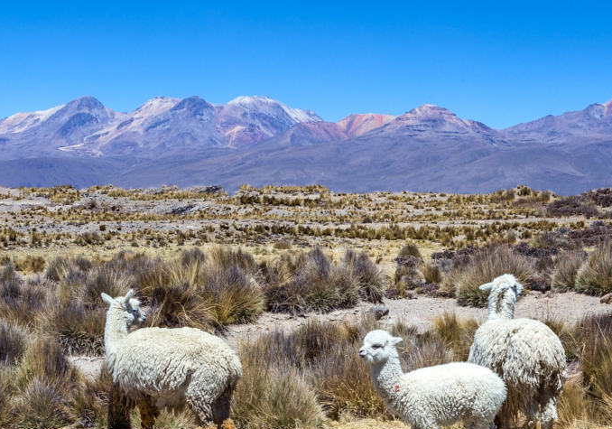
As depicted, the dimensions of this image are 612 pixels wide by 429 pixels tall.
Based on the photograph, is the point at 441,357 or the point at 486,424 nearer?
the point at 486,424

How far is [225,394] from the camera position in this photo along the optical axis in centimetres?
613

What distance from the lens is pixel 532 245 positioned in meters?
27.4

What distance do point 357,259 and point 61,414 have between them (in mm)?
10301

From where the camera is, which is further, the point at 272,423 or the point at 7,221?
the point at 7,221

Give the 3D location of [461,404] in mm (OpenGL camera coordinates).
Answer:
(1276, -1557, -5311)

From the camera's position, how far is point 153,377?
19.8ft

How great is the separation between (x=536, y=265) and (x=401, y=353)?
33.5 ft

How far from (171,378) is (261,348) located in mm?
3629

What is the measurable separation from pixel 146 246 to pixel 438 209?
30256mm

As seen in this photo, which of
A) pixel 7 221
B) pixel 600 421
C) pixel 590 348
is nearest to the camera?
pixel 600 421

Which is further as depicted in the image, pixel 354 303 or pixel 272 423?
pixel 354 303

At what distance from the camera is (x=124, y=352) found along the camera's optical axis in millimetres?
6445

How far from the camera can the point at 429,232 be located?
35178 mm

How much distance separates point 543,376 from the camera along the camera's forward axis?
6423 millimetres

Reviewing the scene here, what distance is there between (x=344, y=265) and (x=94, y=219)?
105 feet

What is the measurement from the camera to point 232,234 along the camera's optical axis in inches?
1327

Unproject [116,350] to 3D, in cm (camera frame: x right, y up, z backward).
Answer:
(-184, -134, -663)

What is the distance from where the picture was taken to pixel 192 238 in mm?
33127

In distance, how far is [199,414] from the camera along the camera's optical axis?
591 centimetres

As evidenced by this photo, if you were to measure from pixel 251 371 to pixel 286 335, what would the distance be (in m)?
3.33

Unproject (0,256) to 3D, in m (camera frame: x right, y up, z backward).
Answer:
(-11.02, -1.56, -25.03)

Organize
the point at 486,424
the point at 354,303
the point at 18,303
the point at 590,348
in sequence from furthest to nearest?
1. the point at 354,303
2. the point at 18,303
3. the point at 590,348
4. the point at 486,424
